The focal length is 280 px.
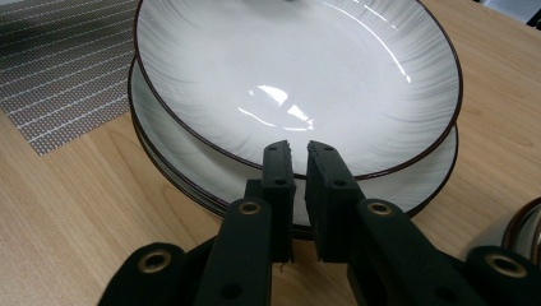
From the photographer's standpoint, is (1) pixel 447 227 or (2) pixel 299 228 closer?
(2) pixel 299 228

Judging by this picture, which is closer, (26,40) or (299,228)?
(299,228)

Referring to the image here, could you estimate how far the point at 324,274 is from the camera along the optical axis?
13.2cm

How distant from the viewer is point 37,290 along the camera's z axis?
11.1cm

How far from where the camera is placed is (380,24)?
0.201m

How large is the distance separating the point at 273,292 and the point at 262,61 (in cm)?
14.3

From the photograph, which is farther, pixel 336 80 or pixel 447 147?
pixel 336 80

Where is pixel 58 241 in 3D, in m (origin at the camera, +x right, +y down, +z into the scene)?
(-0.094, 0.040, 0.122)

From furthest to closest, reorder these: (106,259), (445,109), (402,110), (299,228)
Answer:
1. (402,110)
2. (445,109)
3. (106,259)
4. (299,228)

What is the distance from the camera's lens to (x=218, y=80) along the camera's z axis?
178 mm

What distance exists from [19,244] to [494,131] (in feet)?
1.011

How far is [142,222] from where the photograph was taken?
0.133 m

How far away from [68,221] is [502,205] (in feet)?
0.806

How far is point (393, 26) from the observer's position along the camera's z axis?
19.6 cm

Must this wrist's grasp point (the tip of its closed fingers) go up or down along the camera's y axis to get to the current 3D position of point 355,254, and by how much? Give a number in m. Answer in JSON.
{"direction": "down", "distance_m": 0.021}

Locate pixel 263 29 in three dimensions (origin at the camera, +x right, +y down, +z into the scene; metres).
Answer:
(-0.005, -0.089, 0.200)

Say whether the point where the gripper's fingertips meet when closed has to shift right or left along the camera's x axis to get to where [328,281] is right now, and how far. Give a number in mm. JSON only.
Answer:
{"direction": "right", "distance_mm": 19}

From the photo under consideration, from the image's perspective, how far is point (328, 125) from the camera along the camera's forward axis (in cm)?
17.8

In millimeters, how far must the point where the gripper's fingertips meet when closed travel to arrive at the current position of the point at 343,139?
72

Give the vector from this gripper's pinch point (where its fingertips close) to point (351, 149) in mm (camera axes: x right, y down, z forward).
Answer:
(40, -8, 53)

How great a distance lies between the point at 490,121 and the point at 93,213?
0.938 feet

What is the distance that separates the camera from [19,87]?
6.64 inches

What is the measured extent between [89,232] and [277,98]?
0.127 meters

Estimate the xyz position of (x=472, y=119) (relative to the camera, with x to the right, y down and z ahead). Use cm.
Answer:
(16.4, -2.7, 22.3)

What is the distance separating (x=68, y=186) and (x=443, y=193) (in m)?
0.213

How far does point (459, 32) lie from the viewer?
1.037ft

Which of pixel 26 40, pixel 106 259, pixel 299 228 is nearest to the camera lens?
pixel 299 228
